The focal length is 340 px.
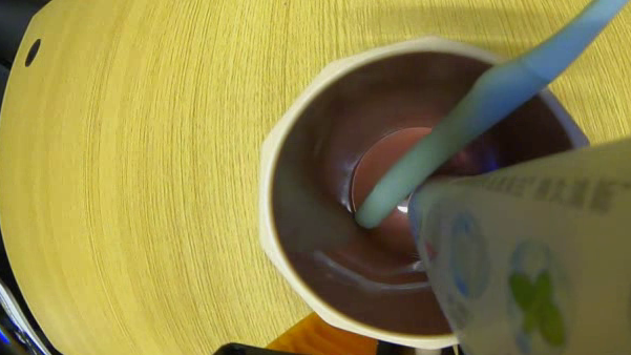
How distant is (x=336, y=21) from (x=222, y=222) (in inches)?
6.27

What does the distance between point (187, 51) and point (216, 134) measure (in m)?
0.081

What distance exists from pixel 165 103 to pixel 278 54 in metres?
0.097

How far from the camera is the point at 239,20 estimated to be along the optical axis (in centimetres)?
21.4

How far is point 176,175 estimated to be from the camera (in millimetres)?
220

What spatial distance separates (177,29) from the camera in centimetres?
23.2

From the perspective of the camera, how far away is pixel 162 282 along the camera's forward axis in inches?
8.83

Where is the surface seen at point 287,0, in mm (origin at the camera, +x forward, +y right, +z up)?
(204, -29, 134)

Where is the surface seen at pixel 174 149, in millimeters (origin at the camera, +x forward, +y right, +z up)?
(222, -101, 18)

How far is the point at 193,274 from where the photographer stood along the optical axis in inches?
8.45

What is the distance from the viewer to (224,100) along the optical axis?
8.32 inches

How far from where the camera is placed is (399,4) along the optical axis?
182mm

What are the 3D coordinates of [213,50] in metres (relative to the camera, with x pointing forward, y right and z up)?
(0.218, -0.079, 0.095)

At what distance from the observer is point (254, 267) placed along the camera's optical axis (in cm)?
20.0

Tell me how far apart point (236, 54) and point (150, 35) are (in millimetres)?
106

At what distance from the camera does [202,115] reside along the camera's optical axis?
0.708 ft
